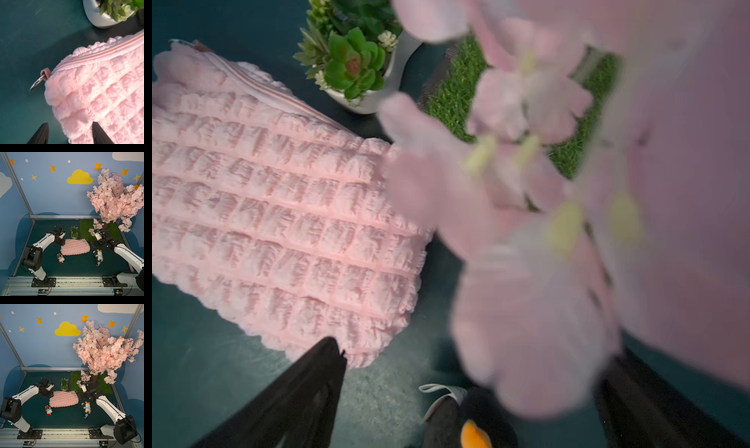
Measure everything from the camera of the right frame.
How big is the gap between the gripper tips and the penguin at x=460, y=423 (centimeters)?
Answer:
About 11.0 cm.
